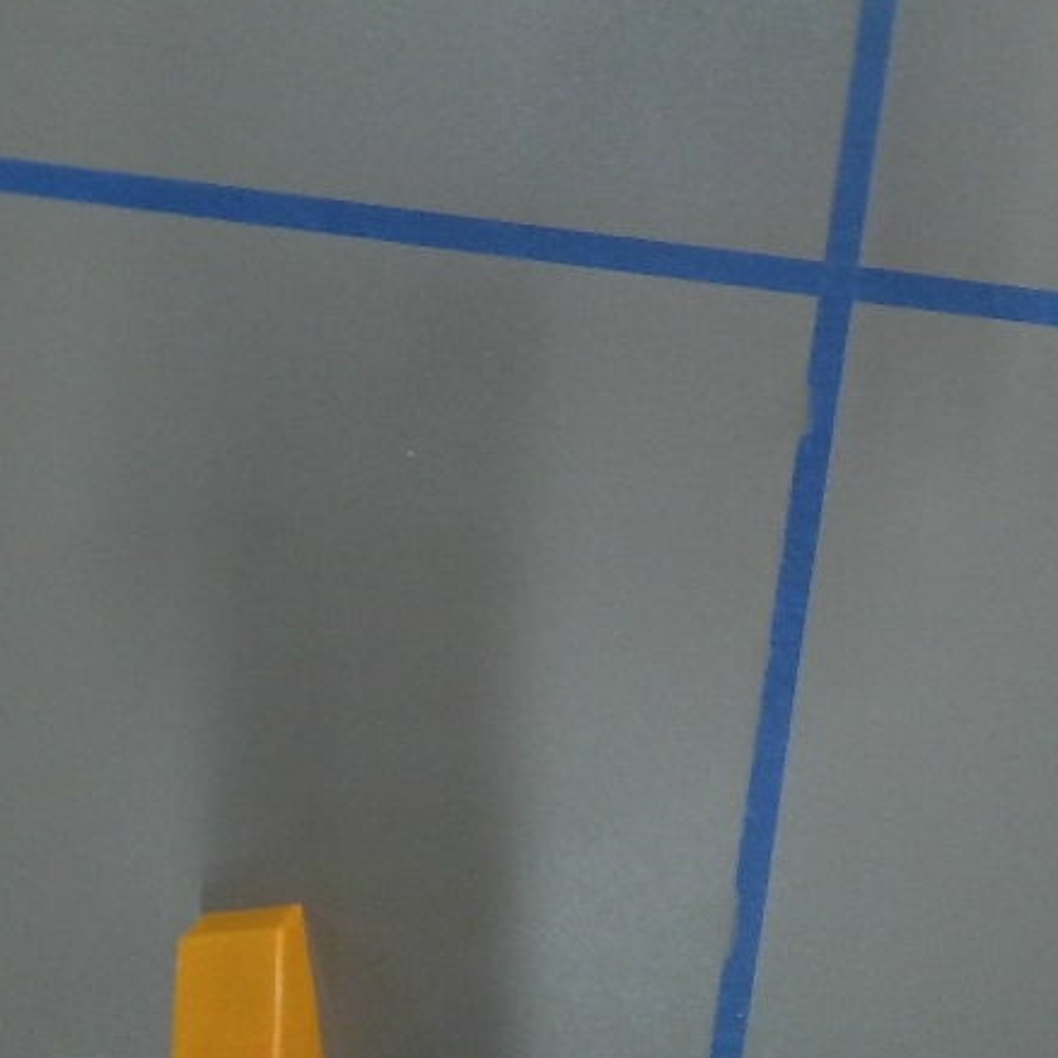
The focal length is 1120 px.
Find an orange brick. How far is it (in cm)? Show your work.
Pixel: (247, 1015)
Edge pixels: (172, 1016), (320, 1016)
Size in pixels = 320 - 172 = 148 px
Actual size ≈ 4.3 cm
Distance = focal length · actual size / size in pixels = 1120 · 4.3 / 148 = 32.5 cm
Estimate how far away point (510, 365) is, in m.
0.33
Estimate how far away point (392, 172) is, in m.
0.32
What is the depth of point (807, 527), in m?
0.33
